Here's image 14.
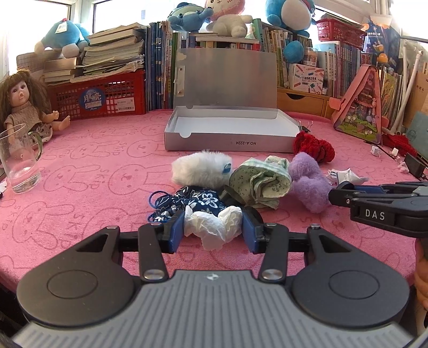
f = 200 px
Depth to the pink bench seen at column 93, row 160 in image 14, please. 31.8 cm
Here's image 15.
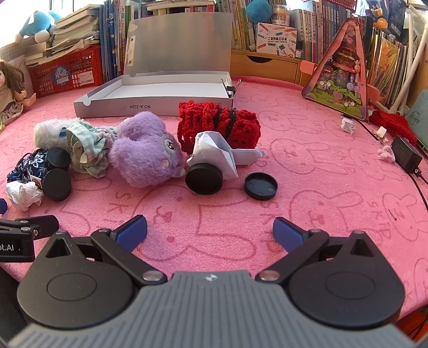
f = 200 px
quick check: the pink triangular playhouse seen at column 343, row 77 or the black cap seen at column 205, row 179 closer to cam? the black cap
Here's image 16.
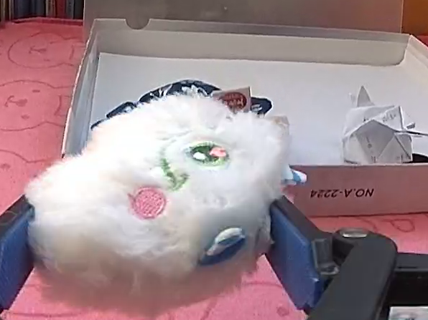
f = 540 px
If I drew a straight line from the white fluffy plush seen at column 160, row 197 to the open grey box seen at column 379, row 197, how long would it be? 18.9 cm
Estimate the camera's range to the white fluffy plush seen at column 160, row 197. 12.9 cm
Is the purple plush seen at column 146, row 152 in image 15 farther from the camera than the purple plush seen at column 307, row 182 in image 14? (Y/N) N
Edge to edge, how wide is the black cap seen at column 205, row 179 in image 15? 3.3 cm
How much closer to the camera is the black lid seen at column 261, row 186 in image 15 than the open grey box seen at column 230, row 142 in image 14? 16.2 cm
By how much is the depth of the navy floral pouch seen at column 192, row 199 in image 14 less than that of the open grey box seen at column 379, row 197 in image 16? 7.2 cm
